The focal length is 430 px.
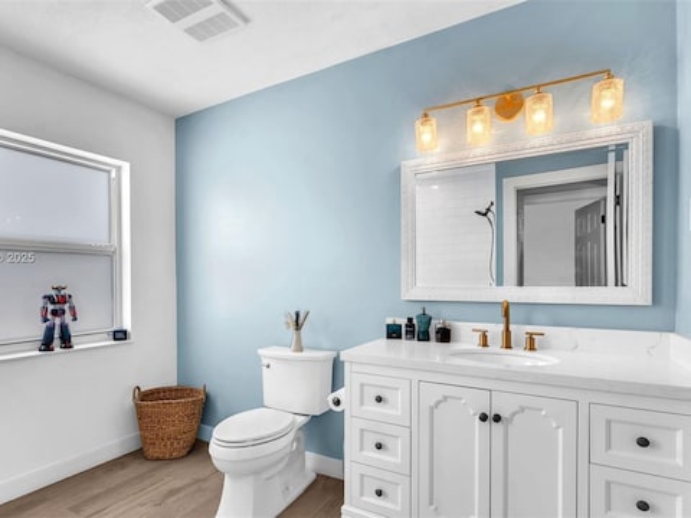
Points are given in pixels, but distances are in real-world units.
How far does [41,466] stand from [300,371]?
1.56 metres

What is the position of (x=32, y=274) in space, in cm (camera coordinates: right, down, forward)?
(-185, 9, 239)

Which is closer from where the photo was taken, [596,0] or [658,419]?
[658,419]

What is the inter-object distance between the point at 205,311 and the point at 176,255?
51 centimetres

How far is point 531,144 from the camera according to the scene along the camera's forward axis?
2018mm

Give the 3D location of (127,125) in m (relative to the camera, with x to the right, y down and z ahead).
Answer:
(-1.50, -0.91, 2.82)

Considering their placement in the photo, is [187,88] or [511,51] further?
[187,88]

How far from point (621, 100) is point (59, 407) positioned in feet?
10.6

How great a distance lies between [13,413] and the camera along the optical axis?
2163 millimetres

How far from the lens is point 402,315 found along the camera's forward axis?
233 centimetres

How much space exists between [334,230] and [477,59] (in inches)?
44.9

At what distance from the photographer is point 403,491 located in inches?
71.5

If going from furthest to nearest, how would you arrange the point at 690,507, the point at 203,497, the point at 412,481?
the point at 203,497
the point at 412,481
the point at 690,507

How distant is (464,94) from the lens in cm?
219

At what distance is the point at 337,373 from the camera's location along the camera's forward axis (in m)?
2.50

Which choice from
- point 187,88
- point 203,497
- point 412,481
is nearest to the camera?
point 412,481

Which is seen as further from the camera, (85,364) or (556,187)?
(85,364)

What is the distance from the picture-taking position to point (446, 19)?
2.16 meters

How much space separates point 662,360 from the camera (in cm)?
177

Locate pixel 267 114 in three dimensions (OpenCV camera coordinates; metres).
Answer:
(-0.52, -0.95, 2.79)

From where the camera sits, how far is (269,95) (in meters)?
2.77

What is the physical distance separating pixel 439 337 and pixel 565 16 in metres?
1.56

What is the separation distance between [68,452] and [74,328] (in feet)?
2.41
